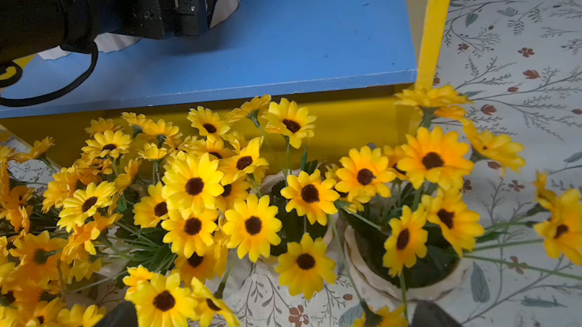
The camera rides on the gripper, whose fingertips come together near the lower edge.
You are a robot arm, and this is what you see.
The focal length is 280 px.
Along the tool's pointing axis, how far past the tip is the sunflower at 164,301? About 49 mm
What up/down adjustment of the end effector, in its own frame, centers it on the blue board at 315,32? Up 68 mm
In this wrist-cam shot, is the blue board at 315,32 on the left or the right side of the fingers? Right
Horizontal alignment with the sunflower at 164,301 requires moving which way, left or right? Left
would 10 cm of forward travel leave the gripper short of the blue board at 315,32 Yes
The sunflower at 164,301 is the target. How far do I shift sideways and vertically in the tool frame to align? Left 68 mm, down 55 mm
